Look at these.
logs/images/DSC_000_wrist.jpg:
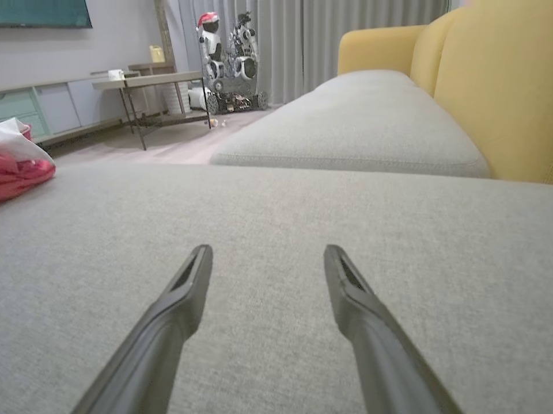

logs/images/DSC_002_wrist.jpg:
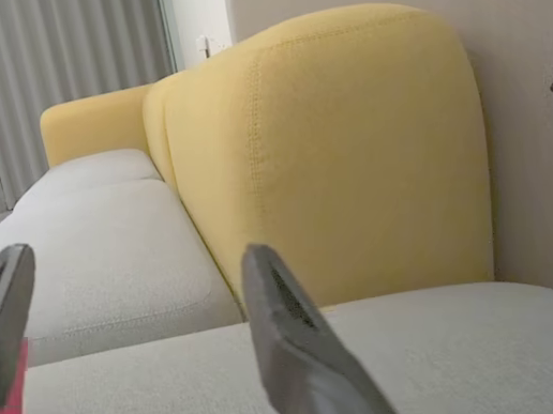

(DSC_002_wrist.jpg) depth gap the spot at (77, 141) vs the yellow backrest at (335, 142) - 217.0 centimeters
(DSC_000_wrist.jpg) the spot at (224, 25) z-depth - 351.4 centimeters
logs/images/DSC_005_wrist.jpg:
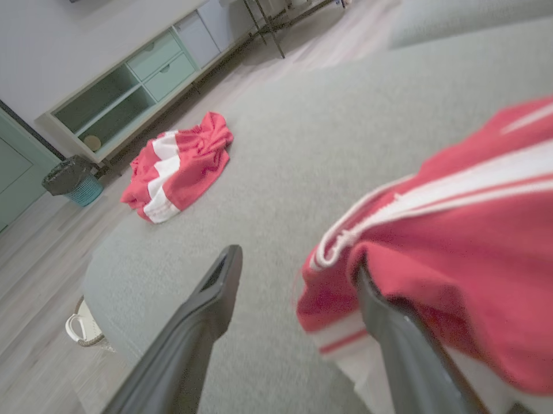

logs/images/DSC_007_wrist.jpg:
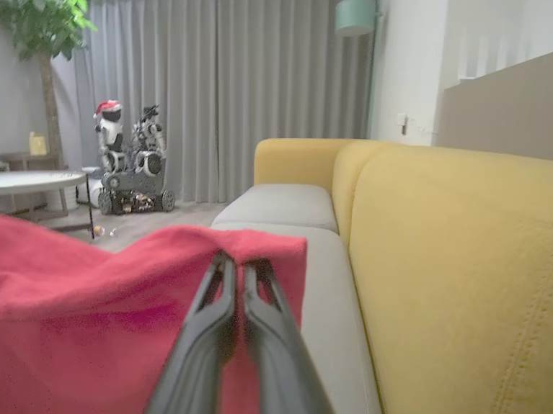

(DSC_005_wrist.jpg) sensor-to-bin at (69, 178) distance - 169.8 centimeters
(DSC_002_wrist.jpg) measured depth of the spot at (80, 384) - 45.2 centimeters
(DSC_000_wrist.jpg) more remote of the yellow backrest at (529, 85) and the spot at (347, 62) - the spot at (347, 62)
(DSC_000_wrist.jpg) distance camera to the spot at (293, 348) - 12.8 centimeters
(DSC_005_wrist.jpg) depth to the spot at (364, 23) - 175.3 centimeters
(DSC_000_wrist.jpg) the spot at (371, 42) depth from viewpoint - 244.2 centimeters
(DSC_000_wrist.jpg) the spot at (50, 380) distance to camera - 12.1 centimeters
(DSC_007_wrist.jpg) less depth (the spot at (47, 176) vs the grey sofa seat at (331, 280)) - the grey sofa seat at (331, 280)
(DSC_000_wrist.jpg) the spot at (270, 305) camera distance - 15.1 centimeters
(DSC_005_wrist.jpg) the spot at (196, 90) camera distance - 254.2 centimeters
